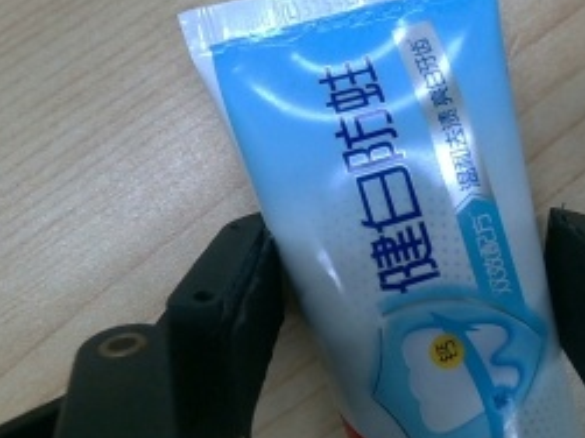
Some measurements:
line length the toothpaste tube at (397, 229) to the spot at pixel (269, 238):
2 cm
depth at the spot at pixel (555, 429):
8 cm
